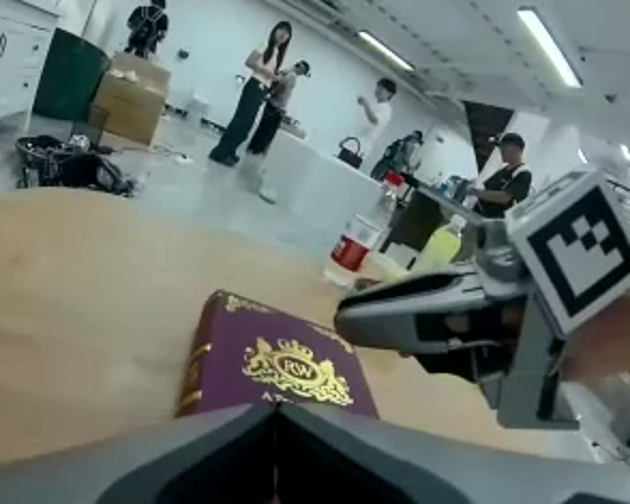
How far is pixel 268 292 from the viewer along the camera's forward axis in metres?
0.459

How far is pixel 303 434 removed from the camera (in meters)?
0.091

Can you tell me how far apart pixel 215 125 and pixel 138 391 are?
5.620 meters

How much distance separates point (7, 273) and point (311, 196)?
8.647ft

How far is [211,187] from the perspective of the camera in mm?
2344

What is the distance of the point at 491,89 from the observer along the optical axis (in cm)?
467.8

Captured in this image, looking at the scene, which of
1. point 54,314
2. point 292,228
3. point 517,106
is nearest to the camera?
point 54,314

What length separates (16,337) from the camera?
182 mm

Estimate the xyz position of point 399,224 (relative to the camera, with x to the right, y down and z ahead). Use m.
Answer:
(0.714, -0.233, 2.708)

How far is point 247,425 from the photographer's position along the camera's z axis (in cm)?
9.2

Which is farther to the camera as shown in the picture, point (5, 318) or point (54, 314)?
point (54, 314)

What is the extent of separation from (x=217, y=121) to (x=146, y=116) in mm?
2993

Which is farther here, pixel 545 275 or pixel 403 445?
pixel 545 275

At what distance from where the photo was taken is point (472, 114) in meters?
5.405

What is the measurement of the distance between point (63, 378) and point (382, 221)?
0.546 meters

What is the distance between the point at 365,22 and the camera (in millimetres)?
4549

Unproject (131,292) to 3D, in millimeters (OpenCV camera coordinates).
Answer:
(-192, 44, 305)

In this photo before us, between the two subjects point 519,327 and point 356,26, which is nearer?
point 519,327

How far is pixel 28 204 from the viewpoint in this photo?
31.7 centimetres

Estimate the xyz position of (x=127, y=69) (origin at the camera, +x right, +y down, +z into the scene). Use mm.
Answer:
(-1582, -1598, 2281)

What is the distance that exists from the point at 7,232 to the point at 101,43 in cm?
508.4

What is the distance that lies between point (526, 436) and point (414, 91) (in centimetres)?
629.6

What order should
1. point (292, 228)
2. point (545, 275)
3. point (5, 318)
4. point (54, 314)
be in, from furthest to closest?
point (292, 228) → point (54, 314) → point (5, 318) → point (545, 275)
